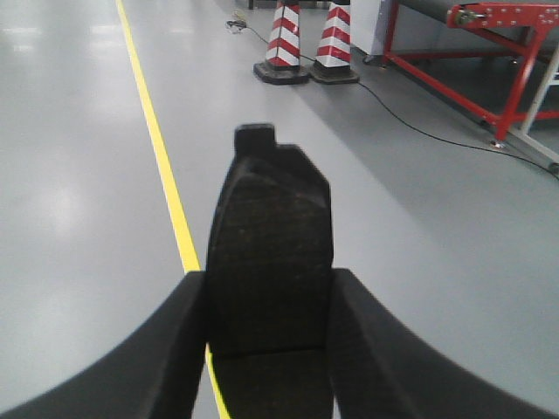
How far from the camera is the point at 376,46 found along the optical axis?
11.318 feet

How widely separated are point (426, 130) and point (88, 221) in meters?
1.96

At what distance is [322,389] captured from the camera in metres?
0.13

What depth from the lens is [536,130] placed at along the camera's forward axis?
2.73 metres

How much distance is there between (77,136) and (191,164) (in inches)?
25.28

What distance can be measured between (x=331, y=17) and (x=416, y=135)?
111.0cm

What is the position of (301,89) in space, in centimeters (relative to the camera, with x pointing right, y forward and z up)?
(23.5, 301.9, 71.0)

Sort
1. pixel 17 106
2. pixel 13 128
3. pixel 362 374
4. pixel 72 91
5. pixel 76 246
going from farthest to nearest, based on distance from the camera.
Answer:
pixel 72 91 → pixel 17 106 → pixel 13 128 → pixel 76 246 → pixel 362 374

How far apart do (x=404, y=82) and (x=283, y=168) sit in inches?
134.42

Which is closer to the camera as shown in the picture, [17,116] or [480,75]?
[17,116]

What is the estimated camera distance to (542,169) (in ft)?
7.62

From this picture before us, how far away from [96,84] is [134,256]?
5.473ft

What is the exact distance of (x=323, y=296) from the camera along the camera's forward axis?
11.6cm

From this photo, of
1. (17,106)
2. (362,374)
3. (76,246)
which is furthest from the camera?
(17,106)

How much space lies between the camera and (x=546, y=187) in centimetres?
218.7

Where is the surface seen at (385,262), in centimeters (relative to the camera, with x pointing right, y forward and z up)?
(44.6, 164.0, -27.3)

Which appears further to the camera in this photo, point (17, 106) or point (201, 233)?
point (17, 106)

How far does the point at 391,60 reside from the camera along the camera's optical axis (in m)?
3.54

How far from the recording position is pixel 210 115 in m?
2.55

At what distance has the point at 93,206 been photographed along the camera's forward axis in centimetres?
177.2

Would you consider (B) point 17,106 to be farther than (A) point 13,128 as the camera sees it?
Yes

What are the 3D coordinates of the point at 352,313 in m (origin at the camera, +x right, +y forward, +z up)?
(0.019, 0.098, -0.028)

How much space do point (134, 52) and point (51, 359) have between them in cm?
267.1
